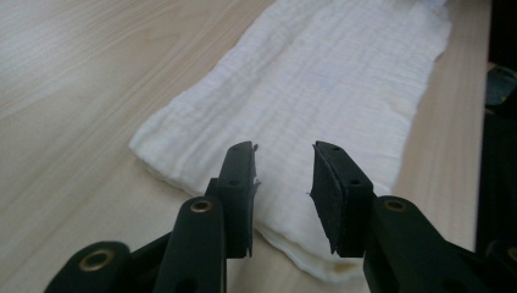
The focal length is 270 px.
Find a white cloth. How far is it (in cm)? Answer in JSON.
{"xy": [320, 77], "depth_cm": 20.5}
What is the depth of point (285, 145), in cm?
16.8
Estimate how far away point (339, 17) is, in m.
0.25
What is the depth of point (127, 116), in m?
0.16
